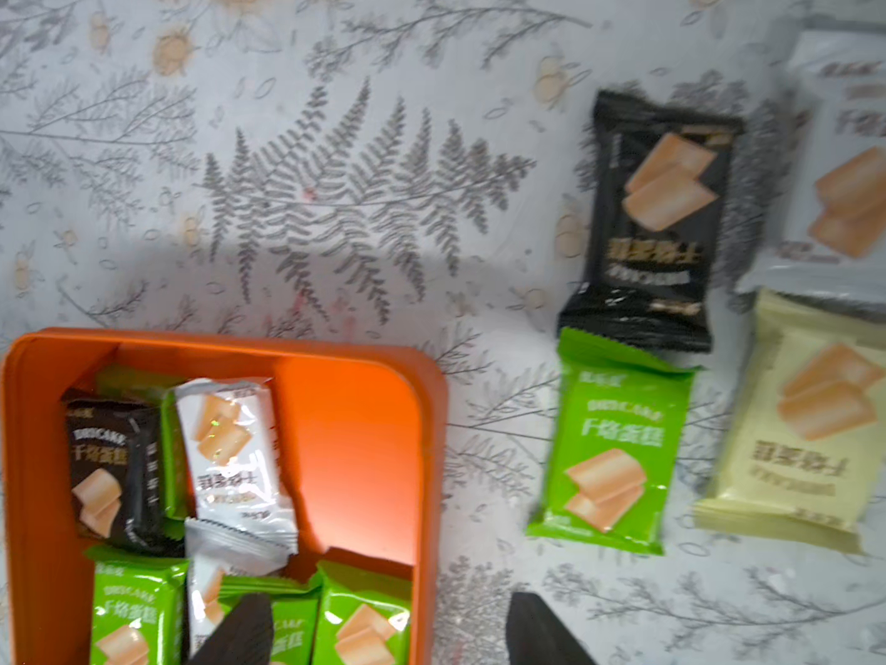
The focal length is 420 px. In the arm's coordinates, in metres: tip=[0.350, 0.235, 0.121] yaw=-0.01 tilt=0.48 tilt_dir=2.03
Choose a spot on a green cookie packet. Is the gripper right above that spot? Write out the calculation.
Green cookie packet: pixel (622, 403)
Spot straight below the gripper: (424, 529)
Error right in the picture ≈ 0.072 m
Error up in the picture ≈ 0.039 m
Picture right, in the arm's axes = (cos(yaw), sin(yaw)) = (cos(-0.01), sin(-0.01)) = (1.000, -0.010)
Picture up, in the arm's axes = (-sin(yaw), cos(yaw)) = (0.010, 1.000)
Move = error right × picture right + error up × picture up = 0.072 × (1.000, -0.010) + 0.039 × (0.010, 1.000) = (0.072, 0.038) m
Goal = tip + move = (0.350, 0.235) + (0.072, 0.038) = (0.422, 0.273) m
Distance to move = √(0.072² + 0.038²) = 0.081 m
Lined up (within 0.02 m)? 0.081 ≥ 0.02, so no
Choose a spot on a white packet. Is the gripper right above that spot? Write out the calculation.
White packet: pixel (877, 87)
Spot straight below the gripper: (424, 529)
Error right in the picture ≈ 0.141 m
Error up in the picture ≈ 0.136 m
Picture right, in the arm's axes = (cos(yaw), sin(yaw)) = (cos(-0.01), sin(-0.01)) = (1.000, -0.010)
Picture up, in the arm's axes = (-sin(yaw), cos(yaw)) = (0.010, 1.000)
Move = error right × picture right + error up × picture up = 0.141 × (1.000, -0.010) + 0.136 × (0.010, 1.000) = (0.142, 0.135) m
Goal = tip + move = (0.350, 0.235) + (0.142, 0.135) = (0.492, 0.370) m
Distance to move = √(0.142² + 0.135²) = 0.196 m
Lined up (within 0.02 m)? 0.196 ≥ 0.02, so no
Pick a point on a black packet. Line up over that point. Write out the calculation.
Black packet: pixel (635, 301)
Spot straight below the gripper: (424, 529)
Error right in the picture ≈ 0.073 m
Error up in the picture ≈ 0.075 m
Picture right, in the arm's axes = (cos(yaw), sin(yaw)) = (cos(-0.01), sin(-0.01)) = (1.000, -0.010)
Picture up, in the arm's axes = (-sin(yaw), cos(yaw)) = (0.010, 1.000)
Move = error right × picture right + error up × picture up = 0.073 × (1.000, -0.010) + 0.075 × (0.010, 1.000) = (0.074, 0.074) m
Goal = tip + move = (0.350, 0.235) + (0.074, 0.074) = (0.424, 0.309) m
Distance to move = √(0.074² + 0.074²) = 0.105 m
Already lined up (within 0.02 m)? 0.105 ≥ 0.02, so no
